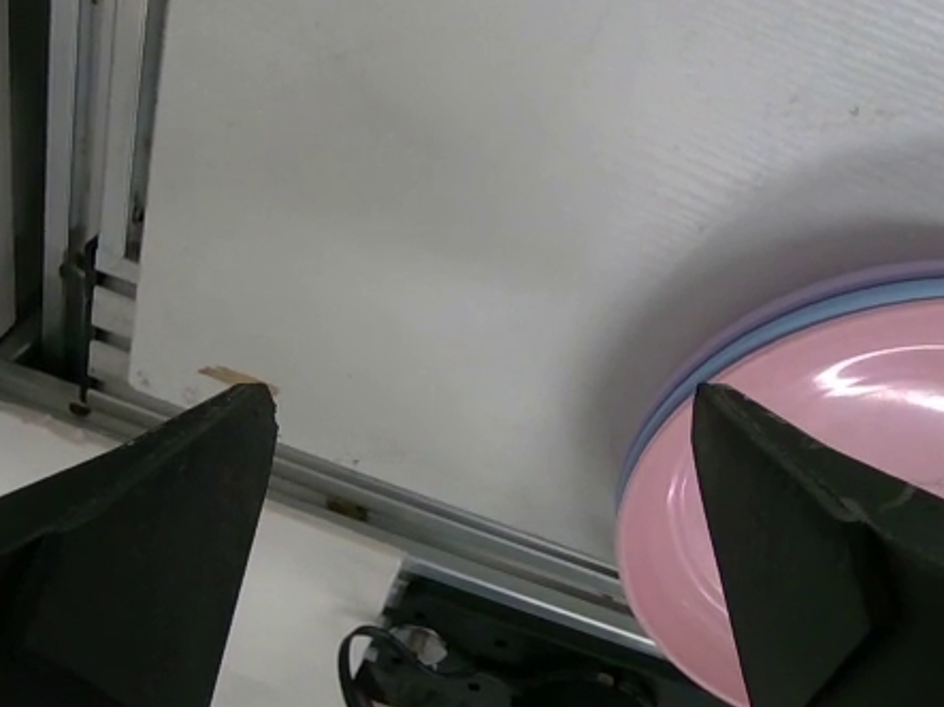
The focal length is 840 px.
### If you want to line up with the blue plate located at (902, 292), is it a left or a right move?
right

### Would the gripper still be short of the blue plate after advancing 4 inches in the direction it points?
nope

